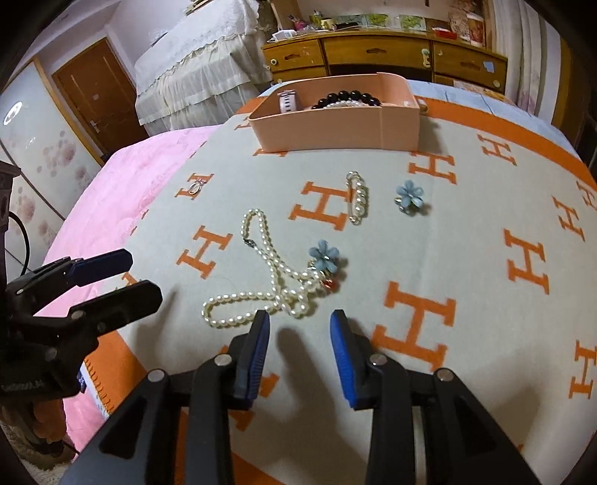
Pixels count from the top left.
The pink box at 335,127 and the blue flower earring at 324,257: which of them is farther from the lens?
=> the pink box
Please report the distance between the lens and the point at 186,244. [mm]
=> 199mm
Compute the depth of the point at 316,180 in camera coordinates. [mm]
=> 196mm
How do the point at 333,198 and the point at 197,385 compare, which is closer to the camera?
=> the point at 197,385
